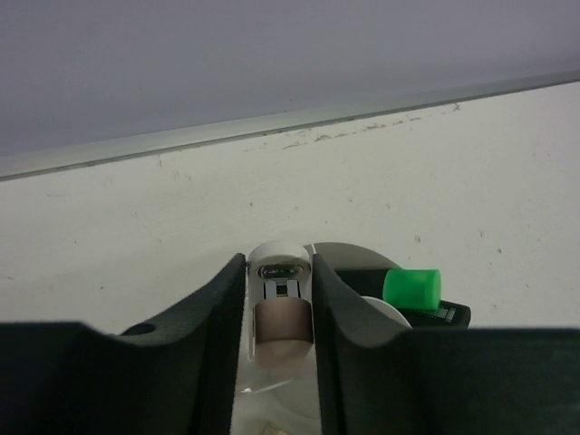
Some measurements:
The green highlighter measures 23 mm across.
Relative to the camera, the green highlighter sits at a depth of 219 mm.
